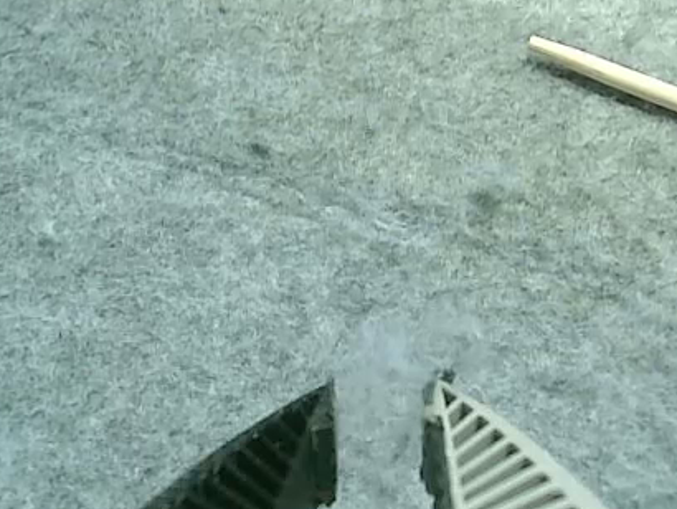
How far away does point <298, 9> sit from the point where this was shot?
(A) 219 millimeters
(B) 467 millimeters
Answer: (A) 219 millimeters
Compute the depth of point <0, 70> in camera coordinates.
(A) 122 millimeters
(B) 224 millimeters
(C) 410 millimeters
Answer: (B) 224 millimeters
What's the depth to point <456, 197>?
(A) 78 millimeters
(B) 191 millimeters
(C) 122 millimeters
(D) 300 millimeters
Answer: (B) 191 millimeters
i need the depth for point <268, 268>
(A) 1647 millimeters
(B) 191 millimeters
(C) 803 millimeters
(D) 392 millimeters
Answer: (B) 191 millimeters
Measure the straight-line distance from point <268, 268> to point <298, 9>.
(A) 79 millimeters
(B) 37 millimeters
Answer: (A) 79 millimeters
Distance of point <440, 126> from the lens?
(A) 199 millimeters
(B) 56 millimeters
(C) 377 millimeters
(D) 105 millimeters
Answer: (A) 199 millimeters
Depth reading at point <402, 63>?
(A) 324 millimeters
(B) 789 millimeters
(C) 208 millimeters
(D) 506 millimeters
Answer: (C) 208 millimeters
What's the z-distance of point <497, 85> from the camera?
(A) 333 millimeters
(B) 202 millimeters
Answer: (B) 202 millimeters
